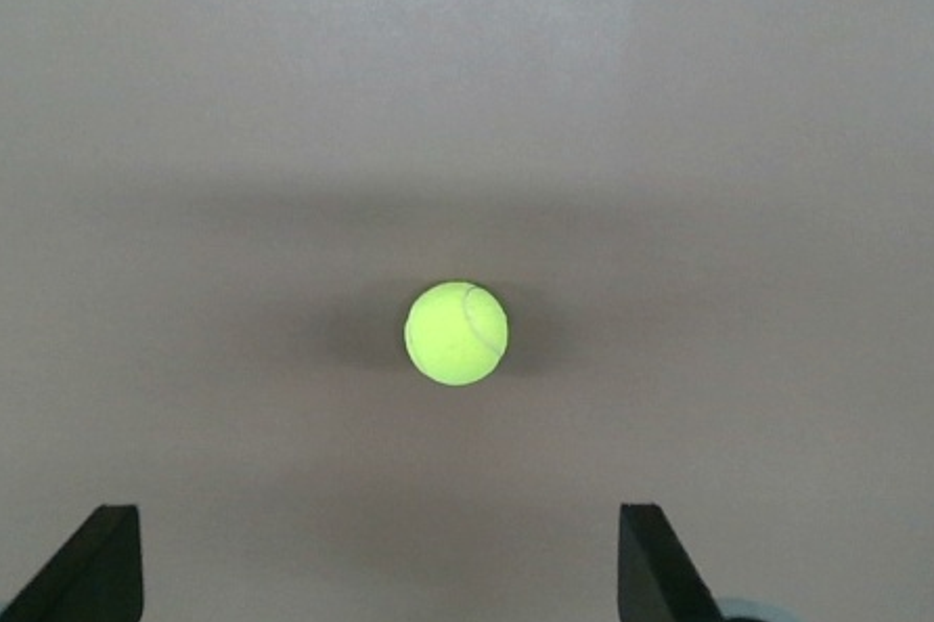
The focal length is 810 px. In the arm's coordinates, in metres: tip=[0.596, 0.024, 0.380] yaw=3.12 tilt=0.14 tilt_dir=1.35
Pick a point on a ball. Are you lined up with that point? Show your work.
Ball: at (457, 319)
Spot straight below the gripper: (432, 182)
Error right in the image ≈ 0.014 m
Error up in the image ≈ -0.067 m
Image right, in the arm's axes = (cos(yaw), sin(yaw)) = (cos(3.12), sin(3.12)) = (-1.000, 0.022)
Image up, in the arm's axes = (-sin(yaw), cos(yaw)) = (-0.022, -1.000)
Move = error right · image right + error up · image up = 0.014 · (-1.000, 0.022) + (-0.067) · (-0.022, -1.000) = (-0.013, 0.067) m
Target = tip + move = (0.596, 0.024) + (-0.013, 0.067) = (0.583, 0.091) m
Length of the move = √((-0.013)² + 0.067²) = 0.068 m
Lined up (within 0.02 m)? 0.068 ≥ 0.02, so no
